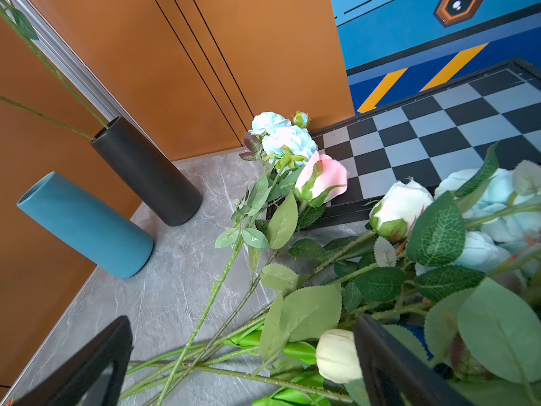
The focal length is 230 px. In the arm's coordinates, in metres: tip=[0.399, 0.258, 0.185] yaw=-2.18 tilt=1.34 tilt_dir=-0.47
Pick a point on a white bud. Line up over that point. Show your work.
White bud: at (337, 354)
Where the gripper would land: (332, 393)
Gap right in the picture ≈ 0.014 m
Gap up in the picture ≈ 0.016 m
Picture right, in the arm's axes = (cos(yaw), sin(yaw)) = (cos(-2.18), sin(-2.18)) = (-0.572, -0.820)
Picture up, in the arm's axes = (-sin(yaw), cos(yaw)) = (0.820, -0.572)
Move = gap right × picture right + gap up × picture up = 0.014 × (-0.572, -0.820) + 0.016 × (0.820, -0.572) = (0.005, -0.021) m
New position = tip + move = (0.399, 0.258) + (0.005, -0.021) = (0.404, 0.237) m
Length of the move = √(0.005² + (-0.021)²) = 0.022 m
Already lined up (within 0.02 m)? 0.022 ≥ 0.02, so no
